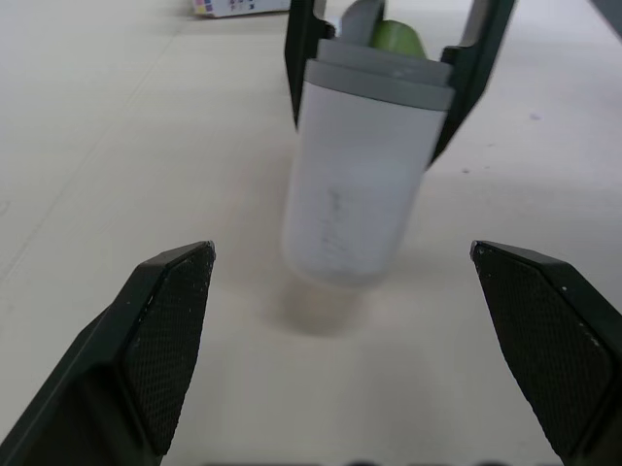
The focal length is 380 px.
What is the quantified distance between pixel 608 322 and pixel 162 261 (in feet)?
0.269

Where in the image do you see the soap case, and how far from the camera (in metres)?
(355, 185), 0.118 metres

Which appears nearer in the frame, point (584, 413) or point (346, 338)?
point (584, 413)

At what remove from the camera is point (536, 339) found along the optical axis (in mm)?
74

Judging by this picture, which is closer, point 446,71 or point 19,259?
point 446,71

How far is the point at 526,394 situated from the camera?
79 millimetres

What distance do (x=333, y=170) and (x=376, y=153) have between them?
0.046 feet

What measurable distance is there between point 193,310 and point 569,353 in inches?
2.94

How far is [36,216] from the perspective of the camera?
20.0cm

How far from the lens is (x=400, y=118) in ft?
0.359

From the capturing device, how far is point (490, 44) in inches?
4.69

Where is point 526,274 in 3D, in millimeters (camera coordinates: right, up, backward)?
(45, -8, -78)

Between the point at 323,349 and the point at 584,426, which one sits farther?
the point at 323,349

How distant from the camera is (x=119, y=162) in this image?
22.6 centimetres

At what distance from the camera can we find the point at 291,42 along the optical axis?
0.137 meters

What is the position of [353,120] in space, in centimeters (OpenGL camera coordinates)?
(1.2, 3.3, -11.0)

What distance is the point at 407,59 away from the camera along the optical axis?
106 mm
